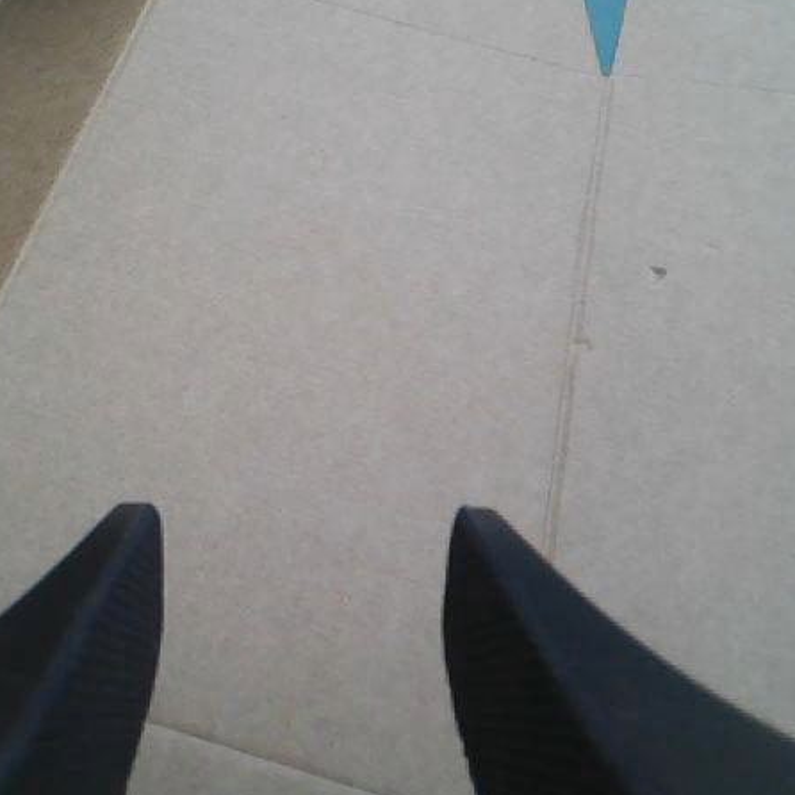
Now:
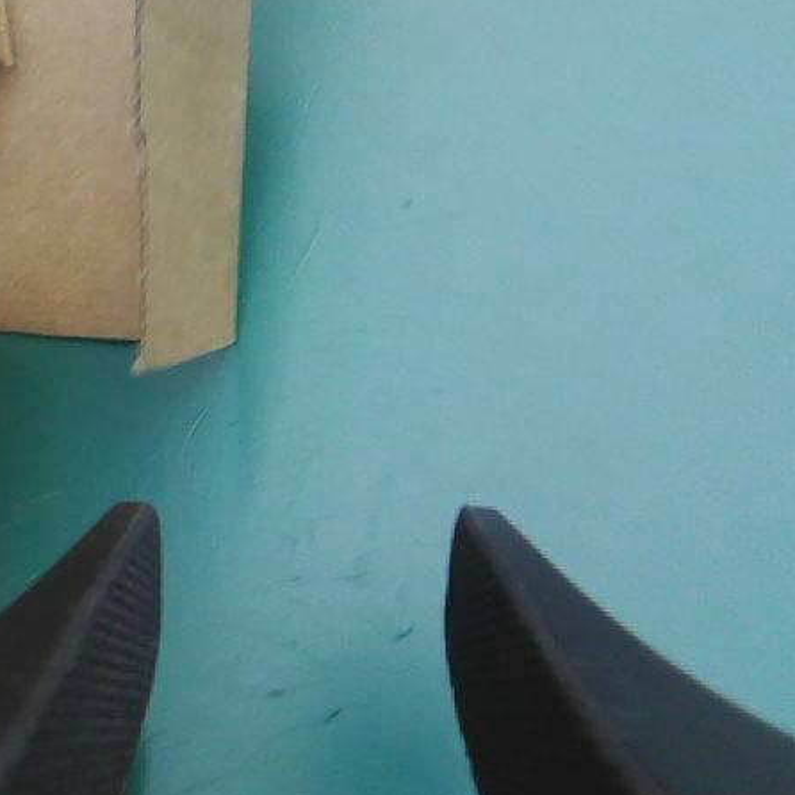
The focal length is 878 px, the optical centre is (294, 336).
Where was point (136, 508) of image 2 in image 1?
on the gripper
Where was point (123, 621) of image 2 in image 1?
on the gripper
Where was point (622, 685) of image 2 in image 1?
on the gripper
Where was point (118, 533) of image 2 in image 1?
on the gripper
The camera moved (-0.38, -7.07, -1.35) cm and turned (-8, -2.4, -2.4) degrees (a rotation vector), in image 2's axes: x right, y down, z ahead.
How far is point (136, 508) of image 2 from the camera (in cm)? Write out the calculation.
Same point in image 1: it moves with the camera, so can't triangulate
Depth ≈ 11.5 cm
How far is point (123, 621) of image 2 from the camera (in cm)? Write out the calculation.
Same point in image 1: it moves with the camera, so can't triangulate
Depth ≈ 10.0 cm
